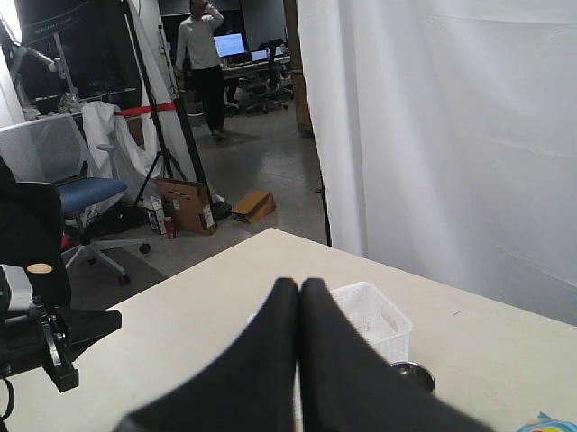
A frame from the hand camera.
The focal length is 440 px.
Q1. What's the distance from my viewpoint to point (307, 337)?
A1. The z-distance from the camera to point (307, 337) is 9.1 centimeters.

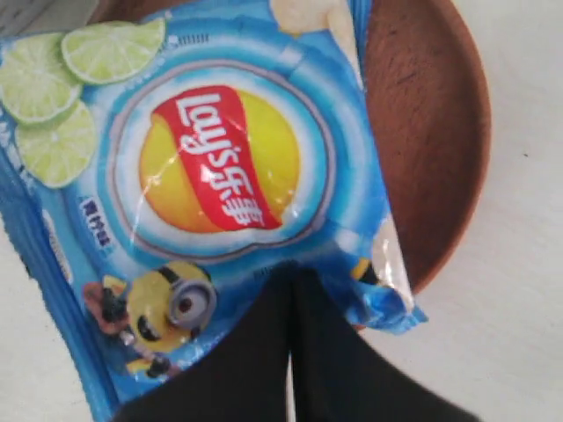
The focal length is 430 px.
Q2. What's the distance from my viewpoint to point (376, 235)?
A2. The z-distance from the camera to point (376, 235) is 10.8 centimeters.

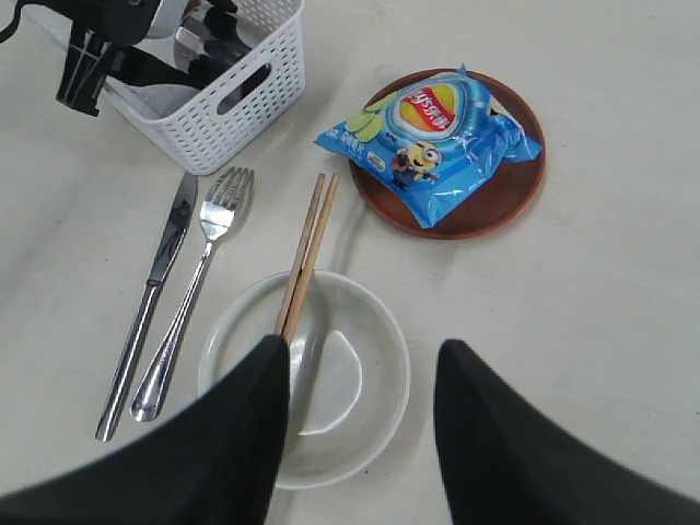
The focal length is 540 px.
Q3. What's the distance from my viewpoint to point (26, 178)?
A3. The z-distance from the camera to point (26, 178) is 45.2 centimeters.

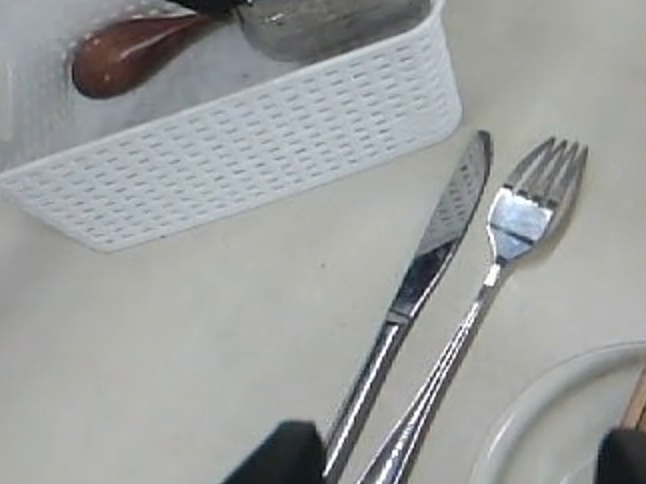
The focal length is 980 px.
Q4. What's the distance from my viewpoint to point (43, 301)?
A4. The z-distance from the camera to point (43, 301) is 49.2 centimeters.

